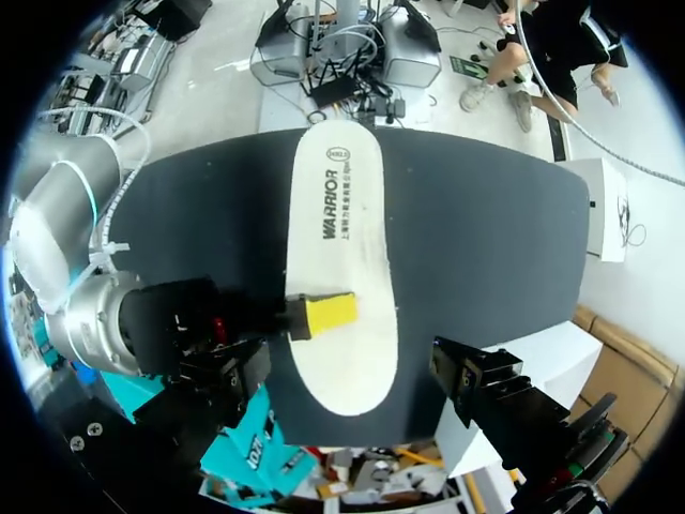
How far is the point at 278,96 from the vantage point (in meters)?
0.810

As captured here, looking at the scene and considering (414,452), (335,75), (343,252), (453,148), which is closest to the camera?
(343,252)

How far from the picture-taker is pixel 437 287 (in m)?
0.336

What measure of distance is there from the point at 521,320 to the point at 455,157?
0.347 metres

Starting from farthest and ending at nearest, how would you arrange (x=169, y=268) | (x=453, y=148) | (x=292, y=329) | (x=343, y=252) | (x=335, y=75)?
(x=335, y=75), (x=169, y=268), (x=453, y=148), (x=343, y=252), (x=292, y=329)

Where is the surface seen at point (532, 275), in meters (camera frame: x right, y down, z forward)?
(0.359, 0.024, 0.335)

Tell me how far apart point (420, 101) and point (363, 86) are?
280 millimetres

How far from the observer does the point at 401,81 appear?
0.776m

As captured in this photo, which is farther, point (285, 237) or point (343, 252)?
point (285, 237)

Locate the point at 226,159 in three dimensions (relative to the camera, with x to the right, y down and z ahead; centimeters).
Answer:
(-18.9, -16.1, 28.6)

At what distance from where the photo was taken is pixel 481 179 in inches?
11.73

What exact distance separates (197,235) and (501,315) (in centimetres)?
56.0

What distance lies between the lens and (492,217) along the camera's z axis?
31.2 centimetres

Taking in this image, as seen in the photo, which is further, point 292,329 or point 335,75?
point 335,75

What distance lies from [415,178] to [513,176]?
19.2 cm

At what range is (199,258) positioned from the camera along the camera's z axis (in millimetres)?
320

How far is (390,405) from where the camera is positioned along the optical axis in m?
0.394

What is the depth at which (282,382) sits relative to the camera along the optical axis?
0.377 metres

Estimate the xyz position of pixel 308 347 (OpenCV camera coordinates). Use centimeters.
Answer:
(-2.9, 6.2, 15.7)

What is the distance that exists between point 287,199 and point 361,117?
0.742m

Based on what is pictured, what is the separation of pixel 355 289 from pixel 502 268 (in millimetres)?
314

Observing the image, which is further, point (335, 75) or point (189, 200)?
point (335, 75)

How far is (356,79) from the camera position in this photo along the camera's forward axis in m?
0.774
